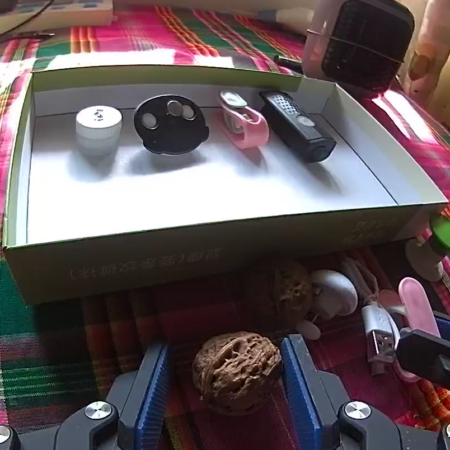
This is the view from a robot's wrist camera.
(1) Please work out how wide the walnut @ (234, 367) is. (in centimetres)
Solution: I'd estimate 3 cm.
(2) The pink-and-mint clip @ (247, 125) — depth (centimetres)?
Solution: 20 cm.
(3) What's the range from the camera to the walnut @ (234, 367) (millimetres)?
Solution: Roughly 109 mm from the viewpoint.
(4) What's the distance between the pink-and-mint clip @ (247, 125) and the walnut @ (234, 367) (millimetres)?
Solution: Straight line: 153 mm.
